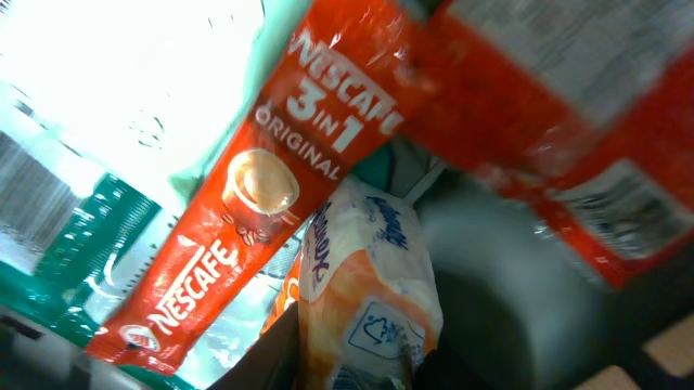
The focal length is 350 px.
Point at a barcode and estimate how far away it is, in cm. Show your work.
Pixel: (627, 211)
Edges: (598, 238), (654, 182)
Size in pixels = sqrt((654 - 598)^2 + (238 - 182)^2) = 79 px
Real size ≈ 2.2 cm
Depth = focal length * real size / size in pixels = 350 * 2.2 / 79 = 9.7 cm
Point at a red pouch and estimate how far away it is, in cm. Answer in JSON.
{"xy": [345, 88], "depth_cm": 7.8}
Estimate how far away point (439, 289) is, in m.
0.131
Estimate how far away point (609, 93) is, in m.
0.076
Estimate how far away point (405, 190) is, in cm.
11.6
